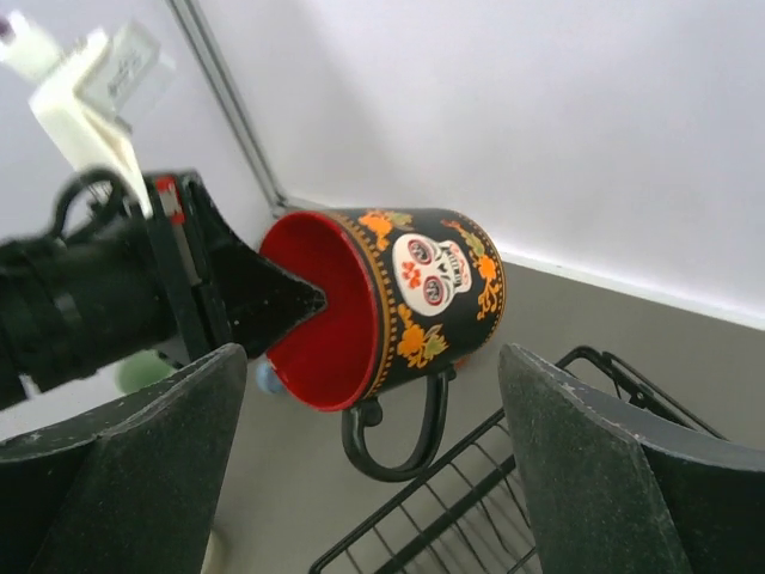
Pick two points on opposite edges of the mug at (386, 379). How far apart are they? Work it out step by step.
Physical size ≈ 14.7 cm
Edge pixels: (380, 208), (391, 481)
Apparent size = √((391 − 380)² + (481 − 208)²) = 273 px
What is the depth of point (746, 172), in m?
0.49
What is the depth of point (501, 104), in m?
0.57
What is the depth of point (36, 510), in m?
0.06
